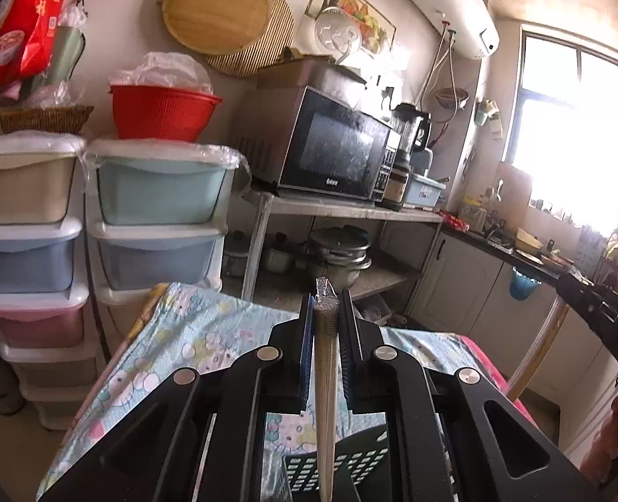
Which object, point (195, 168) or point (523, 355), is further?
point (523, 355)

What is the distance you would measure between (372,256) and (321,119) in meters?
1.047

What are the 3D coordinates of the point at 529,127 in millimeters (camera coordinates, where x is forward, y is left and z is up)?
(1380, -1678, 929)

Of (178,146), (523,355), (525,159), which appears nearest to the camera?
(178,146)

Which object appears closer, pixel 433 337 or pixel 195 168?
pixel 195 168

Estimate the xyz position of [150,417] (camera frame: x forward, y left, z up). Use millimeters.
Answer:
(49, 40, -42)

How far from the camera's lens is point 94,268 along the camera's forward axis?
0.473m

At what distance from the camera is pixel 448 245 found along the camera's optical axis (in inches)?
54.54

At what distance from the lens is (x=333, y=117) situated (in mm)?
642

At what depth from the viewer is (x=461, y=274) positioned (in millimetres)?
1333

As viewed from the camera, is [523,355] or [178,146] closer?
[178,146]

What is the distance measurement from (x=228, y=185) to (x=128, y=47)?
55.5cm

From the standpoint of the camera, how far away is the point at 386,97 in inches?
48.17

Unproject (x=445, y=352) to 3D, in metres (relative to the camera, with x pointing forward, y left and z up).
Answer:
(0.554, -0.322, -0.248)

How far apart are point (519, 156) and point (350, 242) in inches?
64.68

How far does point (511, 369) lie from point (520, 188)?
1.211 m

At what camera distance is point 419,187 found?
118.1cm

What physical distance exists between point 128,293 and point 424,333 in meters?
0.724

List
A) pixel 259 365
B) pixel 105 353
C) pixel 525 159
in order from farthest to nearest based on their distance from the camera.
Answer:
pixel 525 159 → pixel 105 353 → pixel 259 365

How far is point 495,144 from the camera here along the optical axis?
1.516m

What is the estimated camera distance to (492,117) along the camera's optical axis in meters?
1.461

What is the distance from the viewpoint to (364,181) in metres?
0.840

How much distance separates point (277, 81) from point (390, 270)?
1094mm
